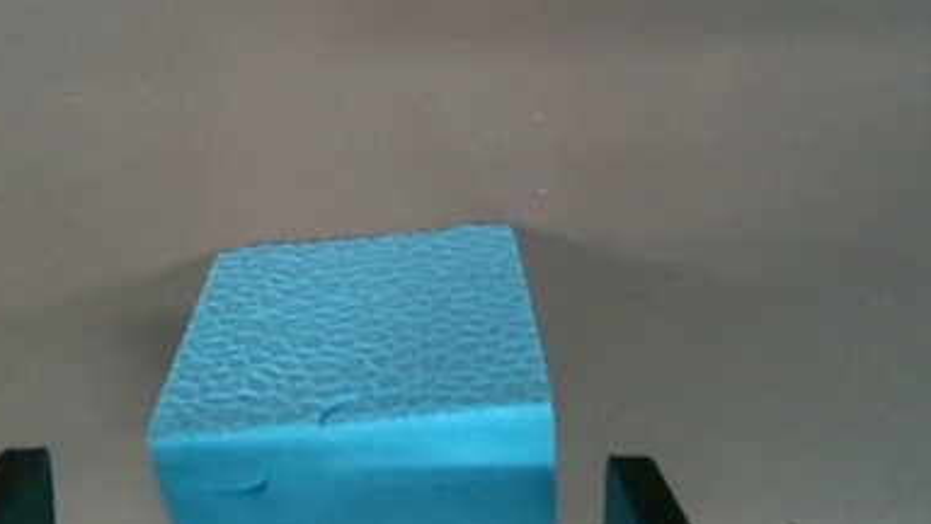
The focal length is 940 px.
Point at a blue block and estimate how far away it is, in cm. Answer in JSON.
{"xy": [352, 428], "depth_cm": 13.3}
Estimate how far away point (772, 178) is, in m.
0.18
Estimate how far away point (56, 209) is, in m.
0.18
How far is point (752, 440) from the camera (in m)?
0.20
